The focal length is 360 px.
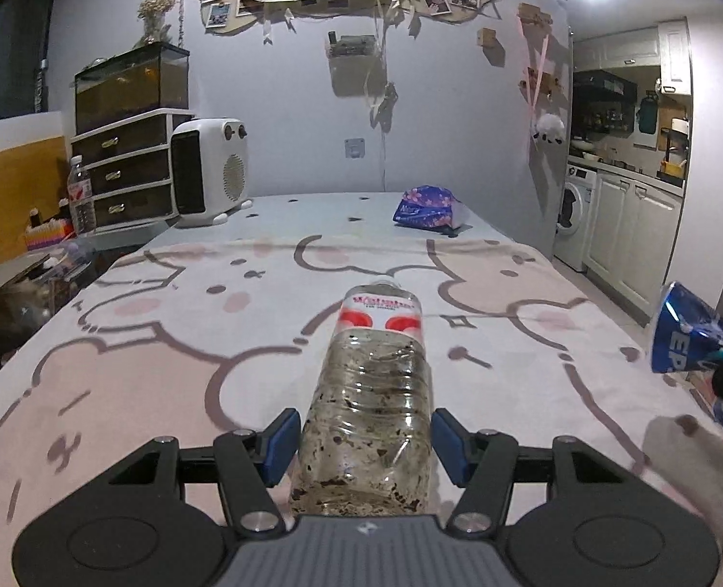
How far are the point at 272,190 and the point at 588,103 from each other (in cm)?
326.2

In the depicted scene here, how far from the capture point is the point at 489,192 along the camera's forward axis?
3.399 ft

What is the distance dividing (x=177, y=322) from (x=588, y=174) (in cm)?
287.6

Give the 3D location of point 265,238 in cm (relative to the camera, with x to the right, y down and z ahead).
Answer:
(-14.8, -8.7, 54.0)

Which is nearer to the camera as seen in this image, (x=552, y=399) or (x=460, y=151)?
(x=552, y=399)

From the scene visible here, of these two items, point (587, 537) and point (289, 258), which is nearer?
point (587, 537)

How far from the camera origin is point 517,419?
0.221 metres

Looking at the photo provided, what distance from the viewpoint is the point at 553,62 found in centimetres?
83.2

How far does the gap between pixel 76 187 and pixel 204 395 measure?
0.873m

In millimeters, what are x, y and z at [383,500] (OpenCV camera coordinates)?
(7, 66, 102)

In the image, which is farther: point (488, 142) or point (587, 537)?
point (488, 142)

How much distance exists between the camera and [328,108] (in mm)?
932

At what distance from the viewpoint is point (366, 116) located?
94.5 cm

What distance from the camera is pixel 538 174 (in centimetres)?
100.2

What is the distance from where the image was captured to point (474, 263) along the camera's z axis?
1.589 feet

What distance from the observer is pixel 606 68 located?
184.7 cm

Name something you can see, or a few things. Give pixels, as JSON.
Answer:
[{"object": "dirty plastic bottle", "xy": [374, 391]}]

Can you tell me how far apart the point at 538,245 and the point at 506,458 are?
1.197 meters
